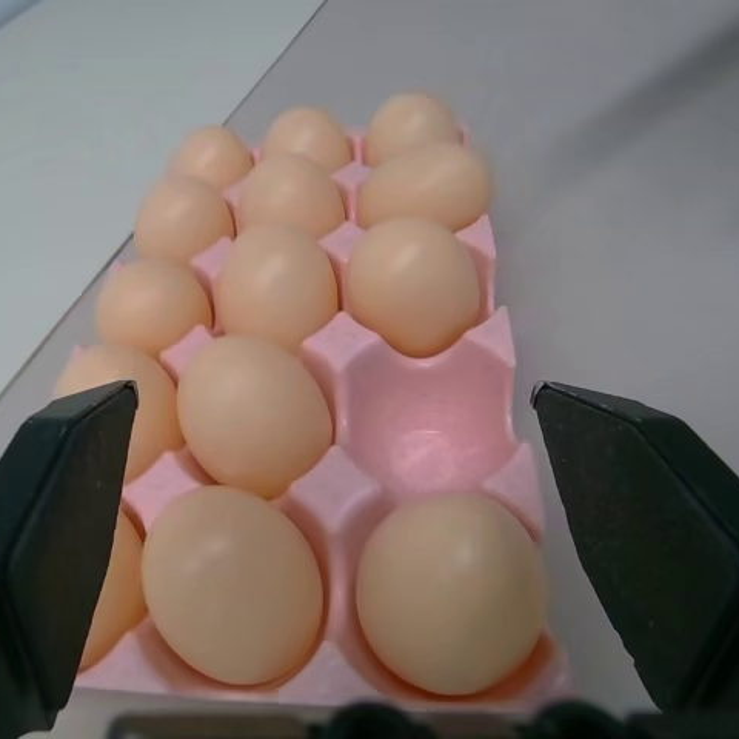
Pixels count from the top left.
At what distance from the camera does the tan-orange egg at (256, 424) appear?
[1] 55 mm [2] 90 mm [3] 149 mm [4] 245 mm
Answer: 3
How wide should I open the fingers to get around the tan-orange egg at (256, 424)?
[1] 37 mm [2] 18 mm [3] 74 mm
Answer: 1
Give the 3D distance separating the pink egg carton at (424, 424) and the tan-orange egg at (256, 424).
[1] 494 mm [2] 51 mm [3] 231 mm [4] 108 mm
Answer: 2
